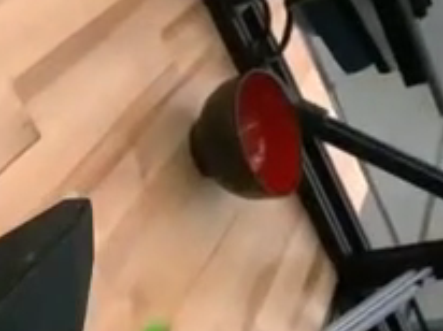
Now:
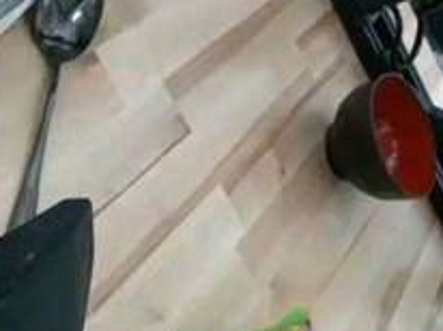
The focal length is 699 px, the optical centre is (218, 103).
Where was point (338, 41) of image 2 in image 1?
[207, 32]
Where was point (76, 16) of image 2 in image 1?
out of view
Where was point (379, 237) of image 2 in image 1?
[245, 235]
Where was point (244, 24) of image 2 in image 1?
[103, 17]
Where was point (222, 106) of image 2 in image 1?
[77, 107]
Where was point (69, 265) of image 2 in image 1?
on the gripper
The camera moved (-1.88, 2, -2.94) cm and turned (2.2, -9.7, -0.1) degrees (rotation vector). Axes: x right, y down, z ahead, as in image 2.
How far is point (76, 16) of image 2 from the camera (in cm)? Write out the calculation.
Same point in image 1: out of view, so can't triangulate
Depth by eye: about 43.0 cm
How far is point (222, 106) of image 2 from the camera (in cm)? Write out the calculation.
Same point in image 1: (77, 107)
Lens distortion: small
Corrected for the turn = (77, 107) rotated by (-2.2, 9.7, 0.1) degrees = (197, 133)
Parallax in y = 133 - 106 = 27 px
Pixels from centre = 133 - 103 = 30 px
Depth = (focal length * move down - pixels from centre * move ahead) / parallax = (699 * 2 - 30 * (-2.94)) / 27 = (1398 - (-88.2)) / 27 = 1486.2 / 27 = 55.0 cm
